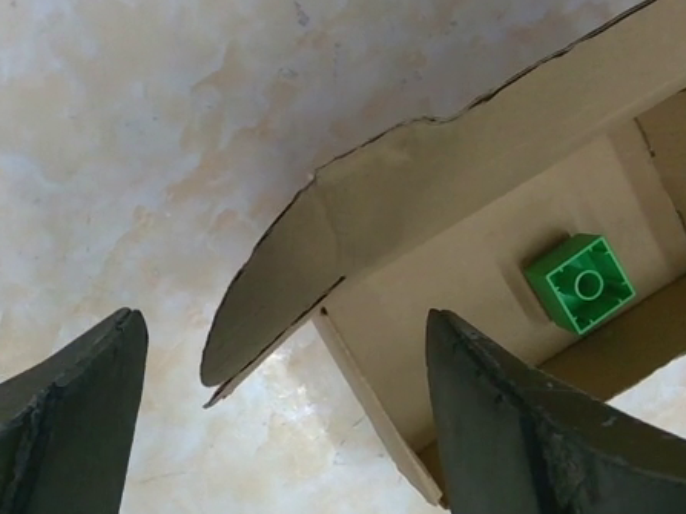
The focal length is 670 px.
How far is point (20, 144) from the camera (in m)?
0.273
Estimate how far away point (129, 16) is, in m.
0.275
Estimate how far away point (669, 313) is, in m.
0.295
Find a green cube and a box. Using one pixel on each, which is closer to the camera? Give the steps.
Green cube: pixel (577, 280), depth: about 28.5 cm
Box: pixel (379, 226), depth: about 12.8 cm
Depths: 12.8 < 28.5
Closer to the camera: box
